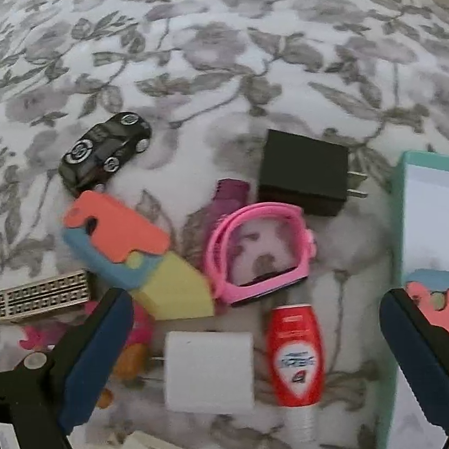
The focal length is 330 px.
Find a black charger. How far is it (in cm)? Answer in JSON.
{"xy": [305, 172], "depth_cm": 18.4}
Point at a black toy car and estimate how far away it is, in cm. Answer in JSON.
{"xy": [110, 143], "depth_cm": 20.0}
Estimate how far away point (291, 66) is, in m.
0.256
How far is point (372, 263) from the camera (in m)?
0.188
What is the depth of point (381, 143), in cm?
22.4
